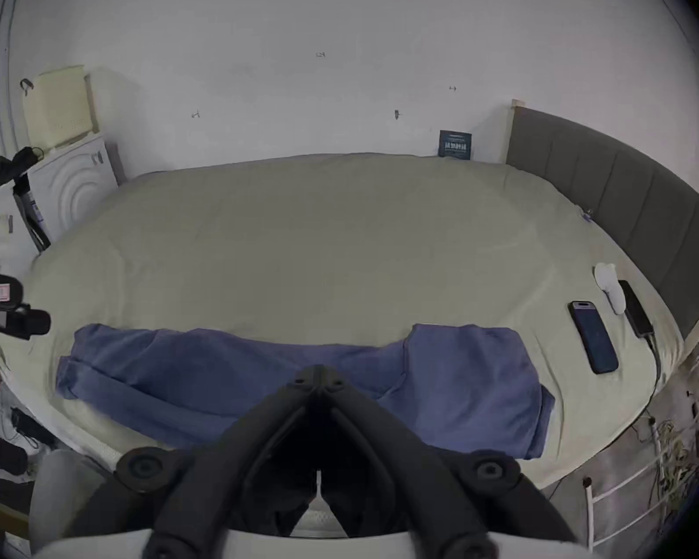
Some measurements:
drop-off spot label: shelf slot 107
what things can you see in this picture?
there's a bed with a pale sheet, some blue fabric, a phone, a white gadget, a black device with a cable, a small dark box or book, a grey headboard, a white cabinet and a black gripper.
which one is more distant the bed located at column 312, row 240 or the spot at column 411, row 142
The spot at column 411, row 142.
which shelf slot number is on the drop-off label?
the label says shelf slot 107.
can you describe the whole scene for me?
a dark gripper reaches in over a bed with a pale fitted sheet, and a blue piece of fabric is spread along the near side. a phone and a couple of other small items lie near the padded headboard on the right. behind the bed is a plain pale wall, with a white cabinet off to the left.
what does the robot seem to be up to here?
it looks like it's handling or folding a piece of fabric laid out on a bed.
